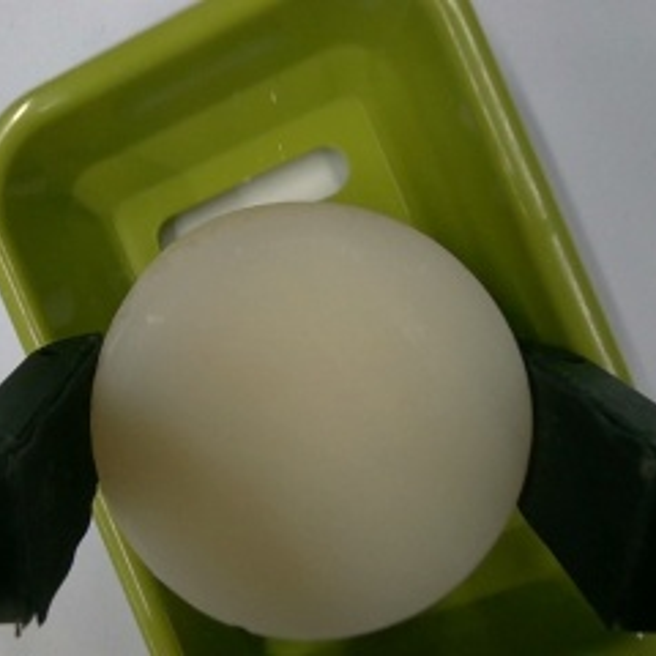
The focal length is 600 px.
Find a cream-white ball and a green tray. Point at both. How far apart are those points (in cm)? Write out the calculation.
Cream-white ball: pixel (312, 422), depth: about 7.2 cm
Green tray: pixel (266, 80), depth: about 11.7 cm
Difference across the image: about 6.0 cm
Depth difference = 11.7 - 7.2 = 4.5 cm
Straight-line distance = sqrt(difference across the image^2 + depth difference^2) = sqrt(6.0^2 + 4.5^2) = 7.5 cm
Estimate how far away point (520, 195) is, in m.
0.096
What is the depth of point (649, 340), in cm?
12.5
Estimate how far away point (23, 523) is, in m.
0.066
